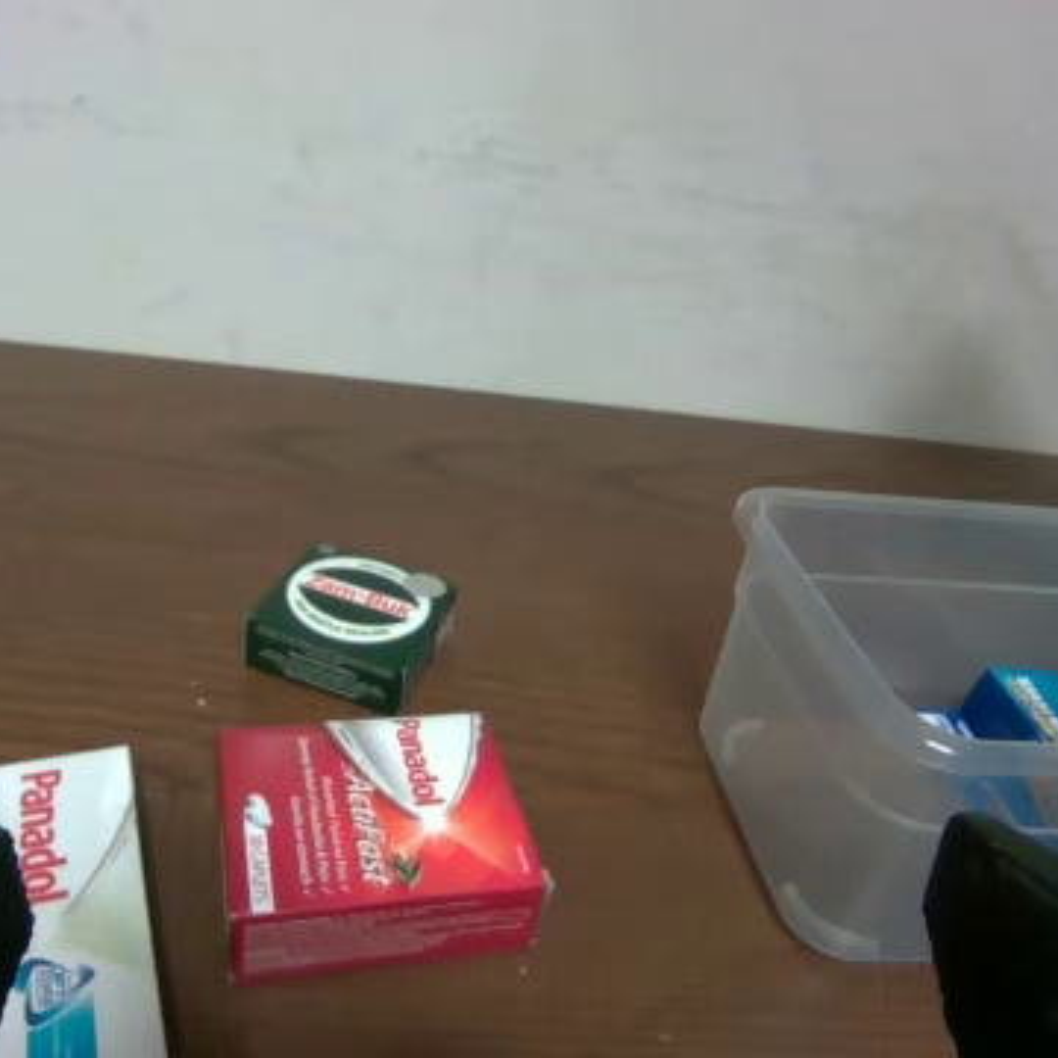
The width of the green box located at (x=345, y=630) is 7 cm.
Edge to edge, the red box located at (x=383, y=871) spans 9 cm.
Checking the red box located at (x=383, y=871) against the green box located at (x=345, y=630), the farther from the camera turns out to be the green box.
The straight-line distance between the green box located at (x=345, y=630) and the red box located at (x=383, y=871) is 11 cm.
